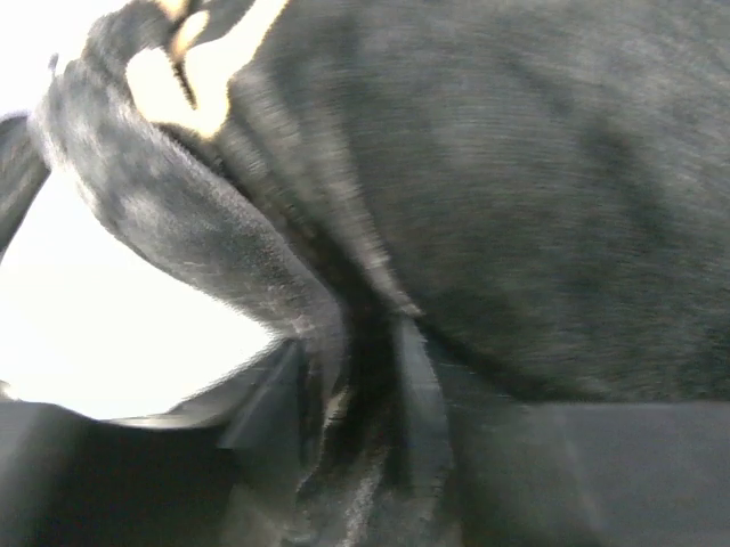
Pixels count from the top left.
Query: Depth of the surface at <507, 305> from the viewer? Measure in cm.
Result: 12.4 cm
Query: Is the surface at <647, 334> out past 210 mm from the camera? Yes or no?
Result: no
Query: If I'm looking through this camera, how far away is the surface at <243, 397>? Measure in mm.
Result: 82 mm
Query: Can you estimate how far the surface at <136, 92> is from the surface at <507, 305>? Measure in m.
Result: 0.153 m
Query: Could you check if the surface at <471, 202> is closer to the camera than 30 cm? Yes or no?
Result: yes
